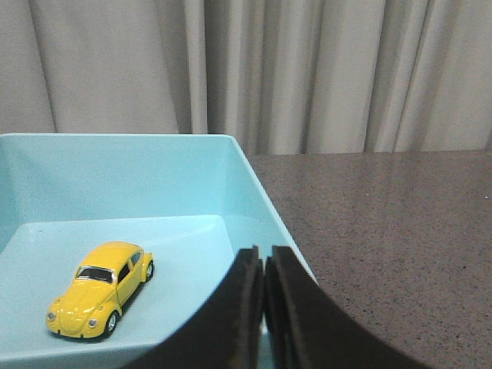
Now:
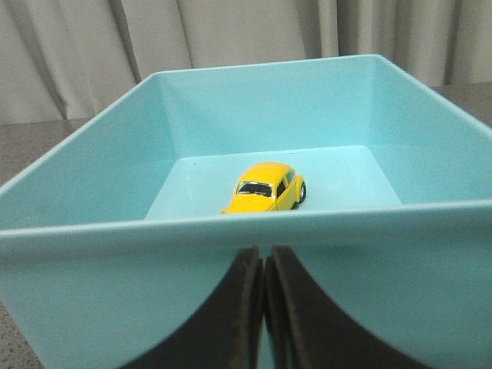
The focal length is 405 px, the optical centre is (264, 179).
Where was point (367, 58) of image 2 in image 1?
[222, 138]
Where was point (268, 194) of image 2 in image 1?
[109, 280]
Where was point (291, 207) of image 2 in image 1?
[135, 289]
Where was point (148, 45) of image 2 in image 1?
[2, 92]
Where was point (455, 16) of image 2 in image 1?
[309, 94]
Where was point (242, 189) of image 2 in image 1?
[82, 274]
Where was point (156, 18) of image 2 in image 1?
[14, 66]
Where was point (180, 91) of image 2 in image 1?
[28, 155]
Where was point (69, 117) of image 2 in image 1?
out of view
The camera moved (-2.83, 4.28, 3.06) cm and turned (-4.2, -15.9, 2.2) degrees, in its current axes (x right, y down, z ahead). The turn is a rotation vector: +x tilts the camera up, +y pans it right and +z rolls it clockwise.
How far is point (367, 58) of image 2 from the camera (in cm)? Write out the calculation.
Match in image 1: (222, 138)
Lens distortion: small
Corrected for the turn = (222, 138) rotated by (4.2, 15.9, -2.2) degrees = (333, 106)
Shift in y = 106 - 58 = 48 px
Pixels from centre = 106 - 179 = -73 px
Depth = (focal length * move down - pixels from centre * move ahead) / shift = (405 * 4.28 - (-73) * 3.06) / 48 = (1733.4 - (-223.38)) / 48 = 1956.78 / 48 = 40.8 cm
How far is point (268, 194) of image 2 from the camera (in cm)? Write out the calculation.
Match in image 1: (109, 280)
Lens distortion: small
Corrected for the turn = (109, 280) rotated by (4.2, 15.9, -2.2) degrees = (233, 247)
Shift in y = 247 - 194 = 53 px
Pixels from centre = 247 - 179 = 68 px
Depth = (focal length * move down - pixels from centre * move ahead) / shift = (405 * 4.28 - 68 * 3.06) / 53 = (1733.4 - 208.08) / 53 = 1525.32 / 53 = 28.8 cm
